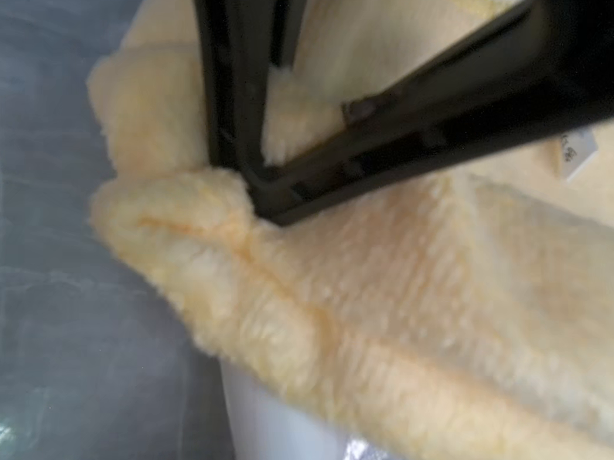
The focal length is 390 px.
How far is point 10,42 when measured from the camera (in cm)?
9.9

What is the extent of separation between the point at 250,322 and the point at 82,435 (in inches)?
1.97

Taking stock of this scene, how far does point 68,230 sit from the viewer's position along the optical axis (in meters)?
0.092

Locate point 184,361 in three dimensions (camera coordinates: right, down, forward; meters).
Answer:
(-0.029, 0.030, 0.091)

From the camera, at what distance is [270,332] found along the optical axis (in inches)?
2.79

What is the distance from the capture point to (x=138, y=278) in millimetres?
93

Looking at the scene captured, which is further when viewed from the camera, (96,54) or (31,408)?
(96,54)

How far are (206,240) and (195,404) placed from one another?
42 mm

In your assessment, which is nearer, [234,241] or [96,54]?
[234,241]

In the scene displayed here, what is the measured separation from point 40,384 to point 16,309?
1.7 centimetres

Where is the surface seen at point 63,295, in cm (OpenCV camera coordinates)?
(-5.7, 1.5, 8.9)

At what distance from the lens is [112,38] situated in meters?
0.104

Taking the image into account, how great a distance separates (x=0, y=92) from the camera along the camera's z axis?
0.096 metres

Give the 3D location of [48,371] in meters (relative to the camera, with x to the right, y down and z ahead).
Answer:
(-0.058, 0.030, 0.085)

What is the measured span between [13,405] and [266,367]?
2.35 inches

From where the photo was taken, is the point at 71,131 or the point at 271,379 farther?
the point at 71,131

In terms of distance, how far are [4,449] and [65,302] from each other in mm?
32

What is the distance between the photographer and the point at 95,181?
9.6 cm

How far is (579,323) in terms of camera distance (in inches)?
2.25

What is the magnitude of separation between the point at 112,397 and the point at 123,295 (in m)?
0.022

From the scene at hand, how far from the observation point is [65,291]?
0.089 metres
